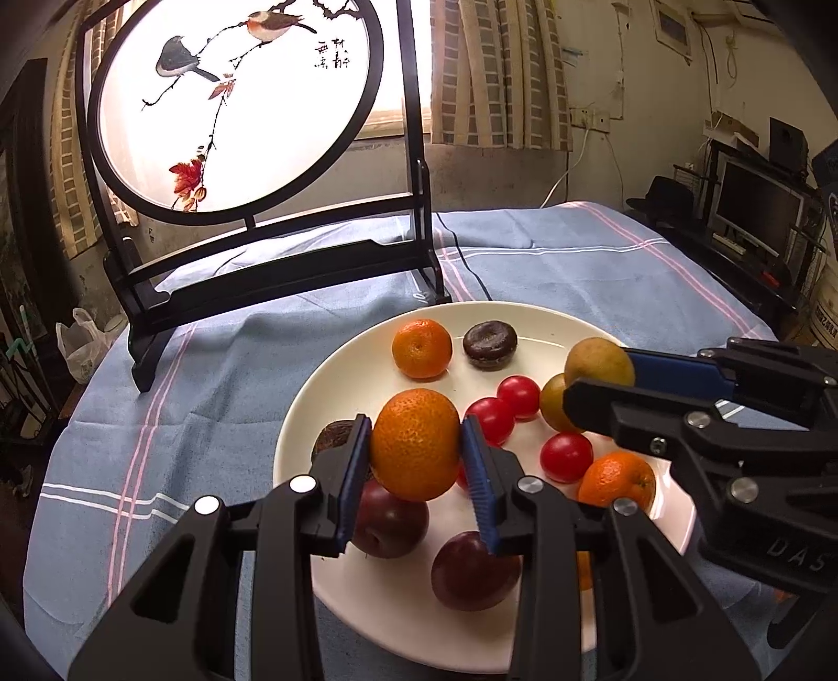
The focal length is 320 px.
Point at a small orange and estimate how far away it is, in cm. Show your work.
Pixel: (422, 349)
Edge pixels: (391, 349), (452, 349)
Span in the image = 452 - 391 = 61 px
Physical span ≈ 4.4 cm
Distance = focal length * physical span / span in the image = 320 * 4.4 / 61 = 23.1 cm
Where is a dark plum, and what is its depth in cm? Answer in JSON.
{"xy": [388, 519], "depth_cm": 12.5}
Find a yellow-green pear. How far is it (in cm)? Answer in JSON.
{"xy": [598, 362], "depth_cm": 9.7}
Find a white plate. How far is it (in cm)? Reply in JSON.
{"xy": [294, 419], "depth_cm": 18.4}
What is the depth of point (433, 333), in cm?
23.0
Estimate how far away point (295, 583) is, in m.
0.045
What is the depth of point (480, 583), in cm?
10.2
